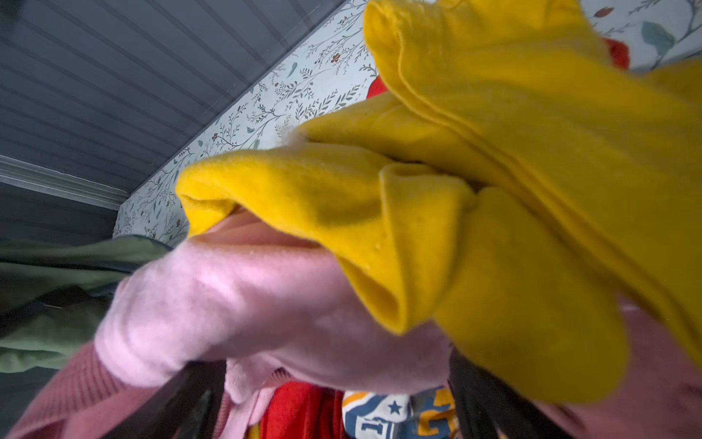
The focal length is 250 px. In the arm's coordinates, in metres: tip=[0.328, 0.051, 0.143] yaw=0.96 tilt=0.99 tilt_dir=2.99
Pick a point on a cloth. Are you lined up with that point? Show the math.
Cloth: at (378, 416)
Where the gripper would land, going straight down: (427, 335)
Gap right in the picture ≈ -0.013 m
Gap up in the picture ≈ -0.036 m
Picture right, in the arm's axes = (cos(yaw), sin(yaw)) = (cos(0.96), sin(0.96)) = (0.574, 0.819)
Picture up, in the arm's axes = (-sin(yaw), cos(yaw)) = (-0.819, 0.574)
Move = gap right × picture right + gap up × picture up = -0.013 × (0.574, 0.819) + (-0.036) × (-0.819, 0.574) = (0.022, -0.031) m
Goal = tip + move = (0.328, 0.051) + (0.022, -0.031) = (0.350, 0.020) m
Length of the move = √(0.022² + (-0.031)²) = 0.038 m
Lined up (within 0.02 m)? 0.038 ≥ 0.02, so no
